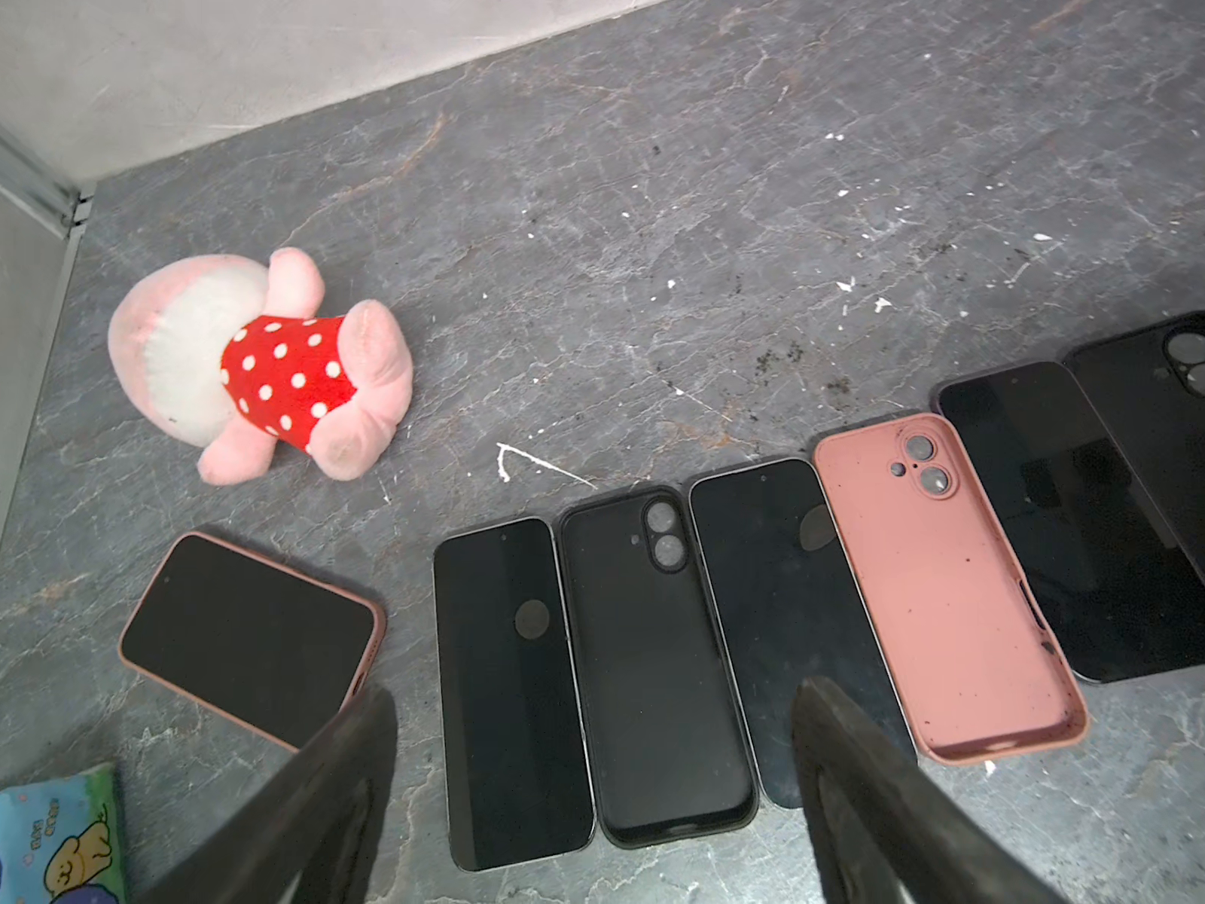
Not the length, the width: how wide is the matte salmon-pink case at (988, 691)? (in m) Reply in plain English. A gripper closing on the matte salmon-pink case at (988, 691) needs an opening of about 0.078 metres.
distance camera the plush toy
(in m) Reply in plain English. From the viewpoint of this photo, the plush toy is 0.286 metres away.
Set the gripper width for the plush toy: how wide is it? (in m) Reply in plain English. Edge to edge, the plush toy spans 0.166 metres.
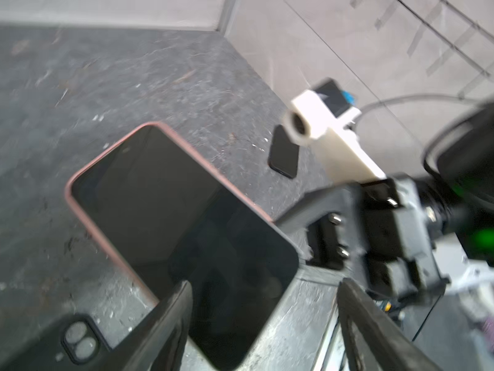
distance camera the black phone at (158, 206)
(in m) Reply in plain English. From the viewpoint of this photo, the black phone at (158, 206) is 0.134 metres away.
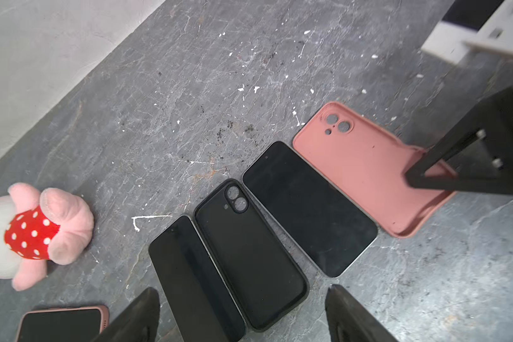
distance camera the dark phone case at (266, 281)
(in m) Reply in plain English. From the viewpoint of this photo, the dark phone case at (266, 281) is 0.229 metres away.
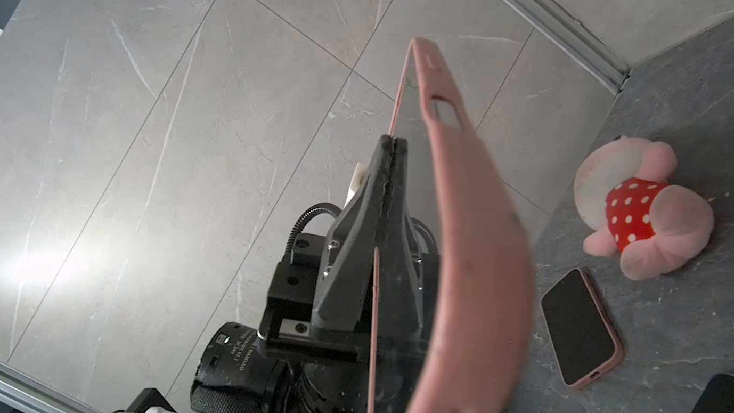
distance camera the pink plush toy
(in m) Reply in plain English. From the viewpoint of this photo, the pink plush toy is 0.332 metres away.
